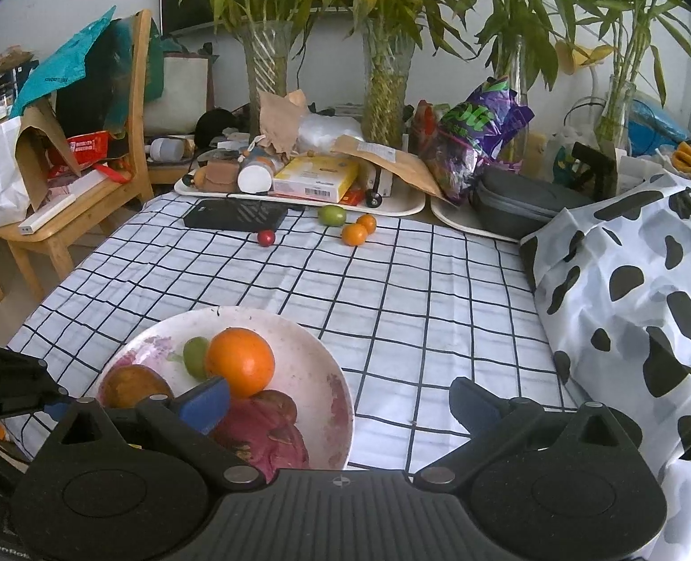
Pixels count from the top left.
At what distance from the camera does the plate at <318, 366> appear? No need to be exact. 25 cm or so.
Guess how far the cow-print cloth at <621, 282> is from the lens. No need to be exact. It's roughly 27 cm from the lens.
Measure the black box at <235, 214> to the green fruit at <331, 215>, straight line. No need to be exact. It's about 14 cm.
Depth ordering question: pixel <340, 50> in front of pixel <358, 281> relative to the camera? No
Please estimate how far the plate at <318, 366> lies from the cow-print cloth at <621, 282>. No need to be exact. Somewhere around 33 cm.
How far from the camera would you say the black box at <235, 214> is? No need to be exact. Close to 45 cm.
